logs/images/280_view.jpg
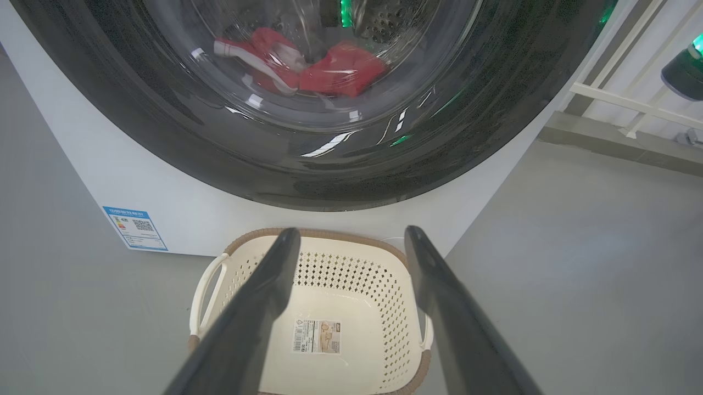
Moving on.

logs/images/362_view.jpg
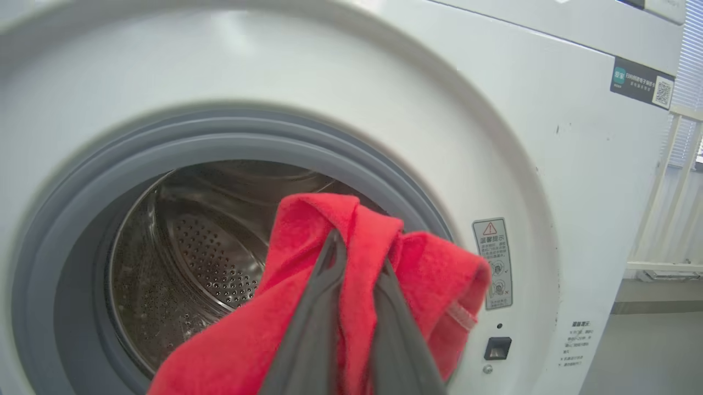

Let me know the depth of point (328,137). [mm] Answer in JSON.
{"answer_mm": 162}
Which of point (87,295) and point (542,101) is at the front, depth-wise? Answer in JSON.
{"answer": "point (542,101)"}
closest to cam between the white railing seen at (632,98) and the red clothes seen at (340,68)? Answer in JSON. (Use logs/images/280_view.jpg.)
{"answer": "red clothes"}
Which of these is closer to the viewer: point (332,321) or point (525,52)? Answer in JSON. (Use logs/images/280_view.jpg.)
{"answer": "point (525,52)"}
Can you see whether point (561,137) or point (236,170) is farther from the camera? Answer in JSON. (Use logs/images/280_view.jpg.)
{"answer": "point (561,137)"}
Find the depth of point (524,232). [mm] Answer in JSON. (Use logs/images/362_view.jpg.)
{"answer_mm": 202}
